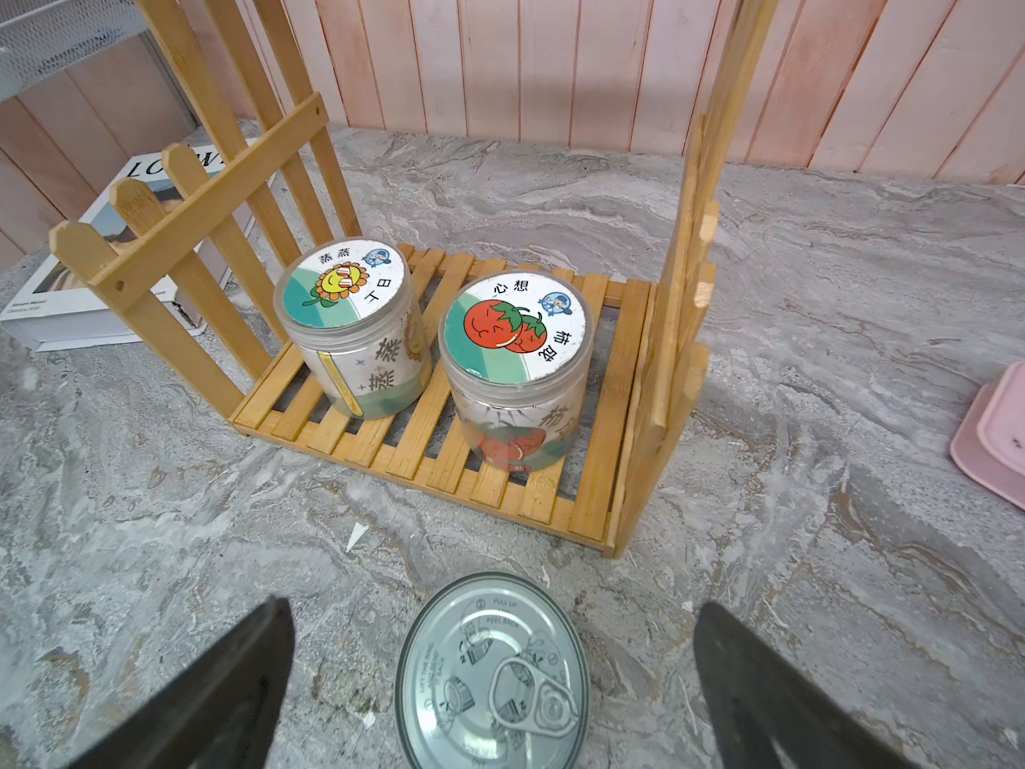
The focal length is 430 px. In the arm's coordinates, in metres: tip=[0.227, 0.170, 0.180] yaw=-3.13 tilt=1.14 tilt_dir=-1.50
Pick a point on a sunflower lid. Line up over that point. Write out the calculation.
Sunflower lid: pixel (343, 284)
Going straight down, the gripper lands at: (521, 677)
Offset right in the picture ≈ -0.100 m
Offset up in the picture ≈ 0.185 m
Picture right, in the arm's axes = (cos(yaw), sin(yaw)) = (cos(-3.13), sin(-3.13)) = (-1.000, -0.012)
Picture up, in the arm's axes = (-sin(yaw), cos(yaw)) = (0.012, -1.000)
Move = offset right × picture right + offset up × picture up = -0.100 × (-1.000, -0.012) + 0.185 × (0.012, -1.000) = (0.102, -0.184) m
Goal = tip + move = (0.227, 0.170) + (0.102, -0.184) = (0.329, -0.014) m
Distance to move = √(0.102² + (-0.184)²) = 0.210 m
Lined up already (within 0.02 m)? 0.210 ≥ 0.02, so no
